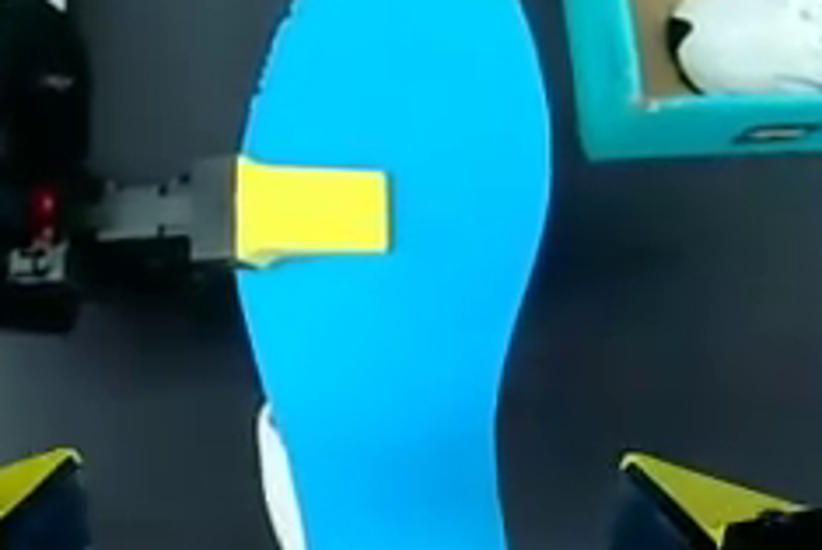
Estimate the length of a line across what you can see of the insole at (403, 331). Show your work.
Actual size ≈ 7.2 cm
Opposite edges: (248, 327), (510, 335)
Apparent size = √((510 - 248)² + (335 - 327)²) = 262 px
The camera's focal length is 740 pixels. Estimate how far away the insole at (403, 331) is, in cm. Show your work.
Depth = focal length · actual size / apparent size = 740 · 7.2 / 262 = 20.3 cm
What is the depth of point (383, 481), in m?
0.197
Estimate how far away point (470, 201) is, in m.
0.198
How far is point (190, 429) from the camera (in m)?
0.533
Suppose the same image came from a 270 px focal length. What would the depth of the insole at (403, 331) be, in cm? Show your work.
Depth = focal length · actual size / apparent size = 270 · 7.2 / 262 = 7.4 cm
